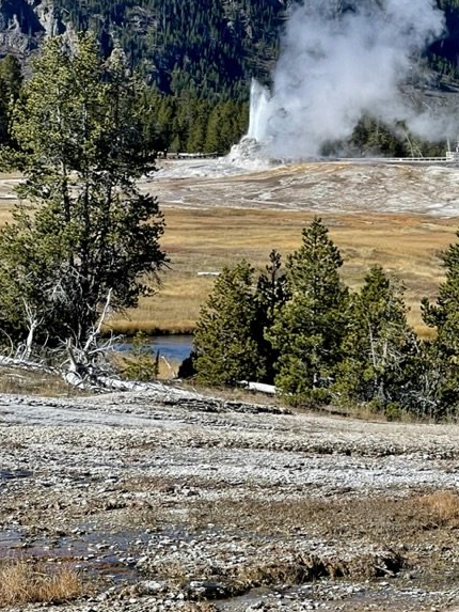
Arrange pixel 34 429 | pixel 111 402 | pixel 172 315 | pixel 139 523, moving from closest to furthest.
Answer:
pixel 139 523
pixel 34 429
pixel 111 402
pixel 172 315

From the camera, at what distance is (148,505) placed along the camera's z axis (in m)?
20.2

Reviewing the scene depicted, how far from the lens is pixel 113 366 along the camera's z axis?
42026 mm

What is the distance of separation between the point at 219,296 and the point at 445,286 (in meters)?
9.23

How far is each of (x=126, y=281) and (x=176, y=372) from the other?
1063 centimetres

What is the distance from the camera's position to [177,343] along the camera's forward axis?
65002mm

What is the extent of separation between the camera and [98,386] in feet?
121

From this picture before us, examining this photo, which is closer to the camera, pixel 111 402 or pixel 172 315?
pixel 111 402

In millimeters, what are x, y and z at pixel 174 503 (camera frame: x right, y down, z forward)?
(-964, 3454, 20358)

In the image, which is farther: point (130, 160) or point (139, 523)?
point (130, 160)

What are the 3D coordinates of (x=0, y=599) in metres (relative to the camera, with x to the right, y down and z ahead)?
(-2.86, 3.67, 14.57)

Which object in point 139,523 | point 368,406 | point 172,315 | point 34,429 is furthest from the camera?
point 172,315

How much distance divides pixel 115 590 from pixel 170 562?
1684 mm

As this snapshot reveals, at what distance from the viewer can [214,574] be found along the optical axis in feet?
52.9

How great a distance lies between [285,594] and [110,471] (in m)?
8.00

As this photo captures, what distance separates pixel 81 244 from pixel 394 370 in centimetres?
1160

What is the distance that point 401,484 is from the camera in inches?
876

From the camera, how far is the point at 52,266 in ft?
131

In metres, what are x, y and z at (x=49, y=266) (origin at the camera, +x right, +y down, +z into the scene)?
(-6.04, -1.31, 39.77)

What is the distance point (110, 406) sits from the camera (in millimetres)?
31143

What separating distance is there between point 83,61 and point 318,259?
460 inches

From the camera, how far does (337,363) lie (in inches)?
1700

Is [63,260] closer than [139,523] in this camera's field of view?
No
